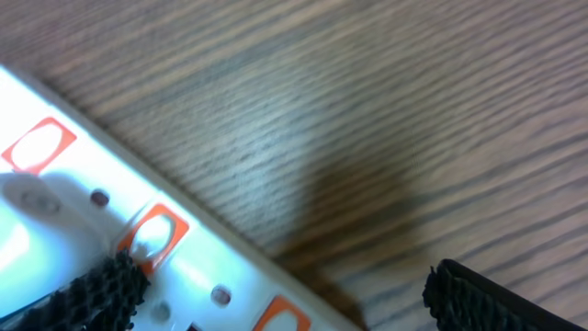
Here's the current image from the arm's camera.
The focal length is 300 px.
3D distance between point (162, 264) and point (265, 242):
0.04 m.
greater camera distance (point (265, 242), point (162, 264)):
Point (265, 242).
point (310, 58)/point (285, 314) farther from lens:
Point (310, 58).
